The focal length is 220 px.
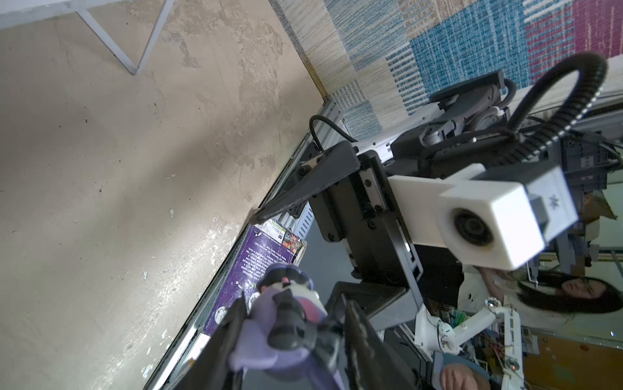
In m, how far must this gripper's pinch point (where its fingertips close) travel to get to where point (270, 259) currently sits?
0.31

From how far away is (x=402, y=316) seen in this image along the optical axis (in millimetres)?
151

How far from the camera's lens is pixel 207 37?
0.41m

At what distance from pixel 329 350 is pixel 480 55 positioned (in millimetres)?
661

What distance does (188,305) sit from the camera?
1.030 feet

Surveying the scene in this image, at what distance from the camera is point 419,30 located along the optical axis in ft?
1.66

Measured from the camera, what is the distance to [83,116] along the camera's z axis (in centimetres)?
26.3

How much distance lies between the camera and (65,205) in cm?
24.1

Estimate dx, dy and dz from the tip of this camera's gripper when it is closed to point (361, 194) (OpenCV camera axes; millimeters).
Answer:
(51, -46, 82)

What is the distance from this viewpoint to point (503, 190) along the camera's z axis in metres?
0.09

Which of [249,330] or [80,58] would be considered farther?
[80,58]

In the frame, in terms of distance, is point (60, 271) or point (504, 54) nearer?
point (60, 271)

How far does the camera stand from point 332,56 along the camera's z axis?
62.4 centimetres

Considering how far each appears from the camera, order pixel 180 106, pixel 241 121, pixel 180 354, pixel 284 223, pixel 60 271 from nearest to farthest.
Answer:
pixel 60 271, pixel 180 354, pixel 180 106, pixel 241 121, pixel 284 223

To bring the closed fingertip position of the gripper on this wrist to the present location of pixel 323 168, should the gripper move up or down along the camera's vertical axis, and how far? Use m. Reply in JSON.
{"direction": "up", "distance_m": 0.063}

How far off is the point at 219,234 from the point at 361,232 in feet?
0.86

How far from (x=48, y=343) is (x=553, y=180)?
16.05 inches

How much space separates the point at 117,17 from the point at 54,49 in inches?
3.66

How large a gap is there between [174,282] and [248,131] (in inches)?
10.80

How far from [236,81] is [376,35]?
1.227ft

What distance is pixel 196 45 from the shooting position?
38.6 cm

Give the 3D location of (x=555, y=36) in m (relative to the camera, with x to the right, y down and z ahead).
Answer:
(0.505, -0.276, 0.428)

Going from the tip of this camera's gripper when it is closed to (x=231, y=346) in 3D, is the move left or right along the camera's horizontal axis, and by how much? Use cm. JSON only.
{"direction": "left", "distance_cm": 2.1}

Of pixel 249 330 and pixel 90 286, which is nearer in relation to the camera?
pixel 249 330

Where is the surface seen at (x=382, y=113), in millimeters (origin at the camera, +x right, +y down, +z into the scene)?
(258, -215, 675)

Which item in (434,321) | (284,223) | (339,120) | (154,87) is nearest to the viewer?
(154,87)

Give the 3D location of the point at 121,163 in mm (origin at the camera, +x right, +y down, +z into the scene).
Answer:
(-229, -30, 282)
